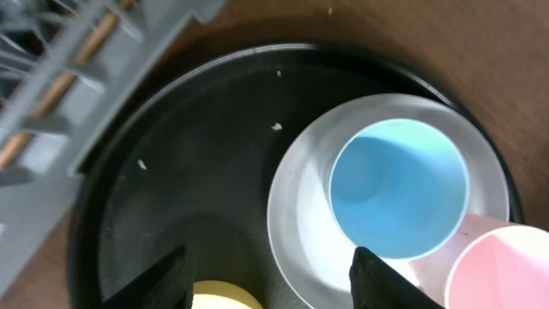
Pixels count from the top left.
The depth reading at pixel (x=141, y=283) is 67 millimeters.
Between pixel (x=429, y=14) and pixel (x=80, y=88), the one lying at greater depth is pixel (x=429, y=14).
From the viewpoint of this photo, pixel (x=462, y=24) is 250 millimeters away.
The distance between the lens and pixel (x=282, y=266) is 233 millimeters.
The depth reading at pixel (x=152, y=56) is 208 millimeters.
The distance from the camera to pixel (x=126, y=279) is 251 millimeters.
